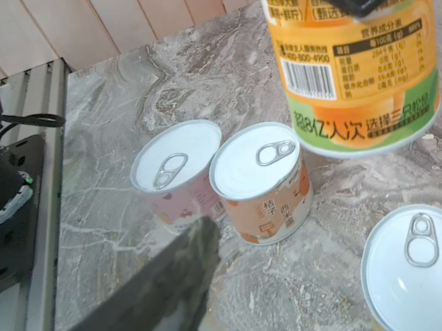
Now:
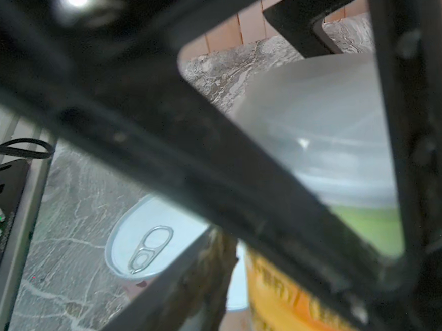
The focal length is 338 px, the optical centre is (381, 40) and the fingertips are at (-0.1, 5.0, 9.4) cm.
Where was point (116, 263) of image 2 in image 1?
[142, 185]
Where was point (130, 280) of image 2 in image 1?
[157, 194]
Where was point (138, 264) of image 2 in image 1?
[162, 182]
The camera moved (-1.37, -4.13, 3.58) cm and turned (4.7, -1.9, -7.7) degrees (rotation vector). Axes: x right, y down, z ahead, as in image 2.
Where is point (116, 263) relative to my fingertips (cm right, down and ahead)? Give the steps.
Match in image 1: (142, 185)
Lens distortion: small
Corrected for the turn = (142, 185) rotated by (-4.7, 1.9, 7.7) degrees = (131, 181)
Disparity in y = 181 − 263 = -82 px
Pixels from centre = 181 − 40 = 141 px
Depth = (focal length × move down − pixels from centre × move ahead) ÷ disparity = (338 × (-4.13) − 141 × 3.58) ÷ (-82) = (-1395.94 − 504.78) ÷ (-82) = -1900.72 ÷ (-82) = 23.2 cm
Right of the camera ≈ -18.2 cm
Down from the camera ≈ 14.4 cm
Offset = (right, down, depth) − fingertips = (-18.2, 14.4, 23.2) − (-0.1, 5.0, 9.4) = (-18.1, 9.4, 13.8) cm
If I closed now, would that point be between the fingertips? no
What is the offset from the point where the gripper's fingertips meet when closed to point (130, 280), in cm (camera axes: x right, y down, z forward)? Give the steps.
Match in image 1: (157, 194)
Lens distortion: small
Corrected for the turn = (157, 194) rotated by (-4.7, 1.9, 7.7) degrees = (144, 193)
Disparity in y = 193 − 280 = -87 px
Pixels from centre = 193 − 40 = 153 px
Depth = (focal length × move down − pixels from centre × move ahead) ÷ disparity = (338 × (-4.13) − 153 × 3.58) ÷ (-87) = (-1395.94 − 547.74) ÷ (-87) = -1943.68 ÷ (-87) = 22.3 cm
Right of the camera ≈ -16.5 cm
Down from the camera ≈ 14.8 cm
Offset = (right, down, depth) − fingertips = (-16.5, 14.8, 22.3) − (-0.1, 5.0, 9.4) = (-16.4, 9.8, 12.9) cm
If I closed now, would that point be between the fingertips? no
